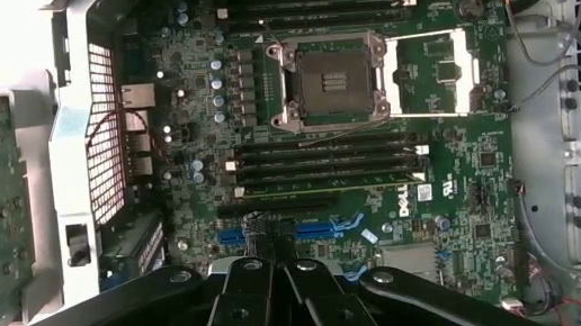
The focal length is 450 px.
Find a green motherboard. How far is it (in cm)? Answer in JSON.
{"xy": [270, 116], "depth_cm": 35.2}
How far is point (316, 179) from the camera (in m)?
0.35
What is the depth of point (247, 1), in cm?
34.7
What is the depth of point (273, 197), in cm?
35.0
